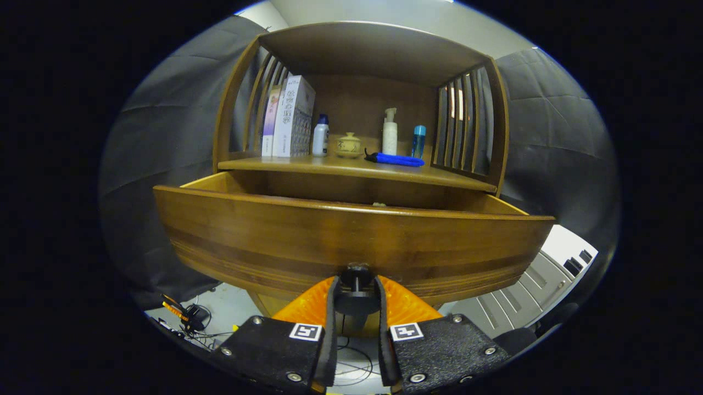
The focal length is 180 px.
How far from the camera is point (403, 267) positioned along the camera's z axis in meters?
0.151

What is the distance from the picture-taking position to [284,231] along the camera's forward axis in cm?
13.9

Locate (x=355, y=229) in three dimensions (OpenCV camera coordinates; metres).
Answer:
(0.000, 0.022, 0.138)

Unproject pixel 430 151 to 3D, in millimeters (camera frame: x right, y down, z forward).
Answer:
(268, -218, 579)

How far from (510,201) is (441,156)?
0.672 metres

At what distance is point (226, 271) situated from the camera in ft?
0.522

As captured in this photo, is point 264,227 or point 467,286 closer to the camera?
point 264,227

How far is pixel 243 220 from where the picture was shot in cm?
13.6

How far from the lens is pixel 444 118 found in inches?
19.42

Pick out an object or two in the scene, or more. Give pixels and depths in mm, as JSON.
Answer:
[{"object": "blue bottle", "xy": [418, 141], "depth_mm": 480}, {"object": "small lidded jar", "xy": [349, 146], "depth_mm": 459}, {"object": "blue cap", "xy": [324, 119], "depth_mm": 428}, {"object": "wooden drawer", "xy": [351, 236], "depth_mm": 140}, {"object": "pump bottle", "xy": [389, 133], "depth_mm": 483}]

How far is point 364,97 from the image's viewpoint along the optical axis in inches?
20.14

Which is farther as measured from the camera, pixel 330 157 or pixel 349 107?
pixel 349 107

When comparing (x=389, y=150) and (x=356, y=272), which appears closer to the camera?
(x=356, y=272)

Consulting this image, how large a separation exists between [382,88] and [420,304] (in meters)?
0.677

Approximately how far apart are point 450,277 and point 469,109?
46.1 cm

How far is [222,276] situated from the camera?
16.2cm

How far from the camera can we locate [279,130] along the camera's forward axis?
0.359m

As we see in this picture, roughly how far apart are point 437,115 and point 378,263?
61.8cm
